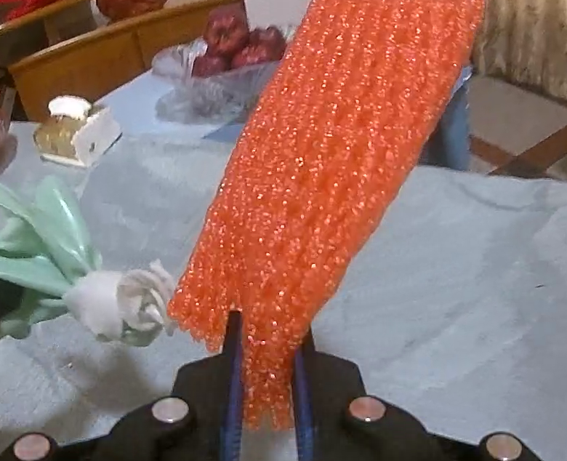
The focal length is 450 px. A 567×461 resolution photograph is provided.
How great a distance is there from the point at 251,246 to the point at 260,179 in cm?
1.8

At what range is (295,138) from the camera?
11.2 centimetres

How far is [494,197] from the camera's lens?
0.384 m

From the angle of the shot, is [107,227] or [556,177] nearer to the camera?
[107,227]

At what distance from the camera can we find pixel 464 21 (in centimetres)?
9.8

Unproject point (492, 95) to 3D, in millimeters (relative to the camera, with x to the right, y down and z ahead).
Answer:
(951, -601, 1797)

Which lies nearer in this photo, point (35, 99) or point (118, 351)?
point (118, 351)

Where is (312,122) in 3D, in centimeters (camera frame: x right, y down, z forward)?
(0.7, -2.7, 10.9)

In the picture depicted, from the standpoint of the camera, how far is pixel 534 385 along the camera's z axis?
0.786 feet

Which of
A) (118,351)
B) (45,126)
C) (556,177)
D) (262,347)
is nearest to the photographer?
(262,347)

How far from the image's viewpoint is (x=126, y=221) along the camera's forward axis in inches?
18.11

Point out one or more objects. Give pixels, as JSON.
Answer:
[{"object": "orange foam net", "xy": [339, 148]}]

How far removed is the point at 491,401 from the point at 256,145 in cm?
23.1

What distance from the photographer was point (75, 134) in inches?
21.84

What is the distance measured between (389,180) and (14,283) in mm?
149

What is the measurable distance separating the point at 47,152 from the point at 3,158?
0.427 ft

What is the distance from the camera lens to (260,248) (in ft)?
0.359

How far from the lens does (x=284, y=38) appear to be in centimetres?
66.5
